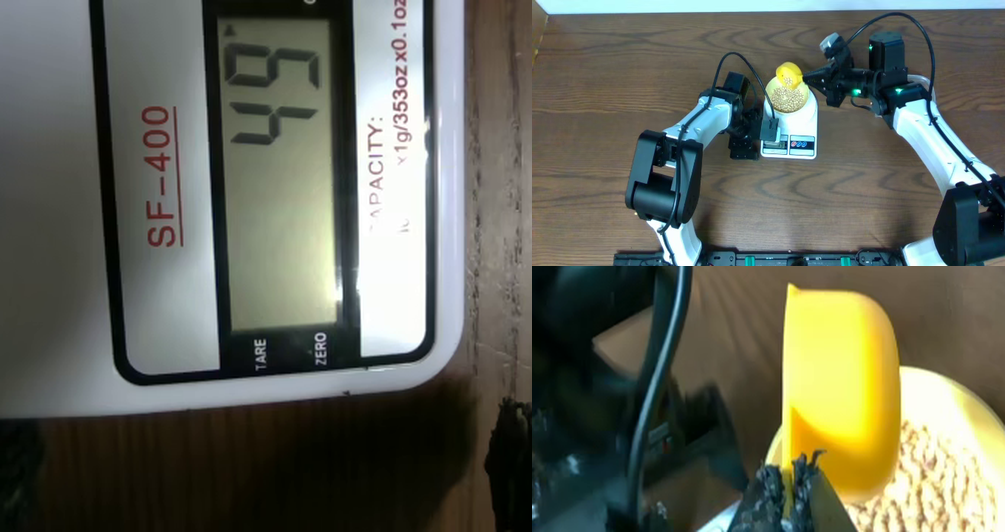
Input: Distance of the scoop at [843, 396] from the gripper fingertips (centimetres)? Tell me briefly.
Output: Distance from the fingertips to the scoop at [843, 396]: 3.0 centimetres.
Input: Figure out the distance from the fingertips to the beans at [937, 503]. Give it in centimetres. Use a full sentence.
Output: The straight-line distance between the gripper tips and the beans at [937, 503] is 16.7 centimetres.
